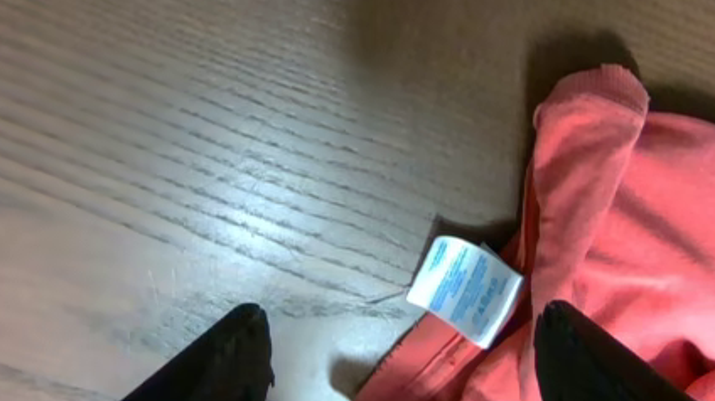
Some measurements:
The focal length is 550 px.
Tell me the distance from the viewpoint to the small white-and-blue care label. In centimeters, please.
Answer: 20.1 centimeters
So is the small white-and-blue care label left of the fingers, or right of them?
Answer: Right
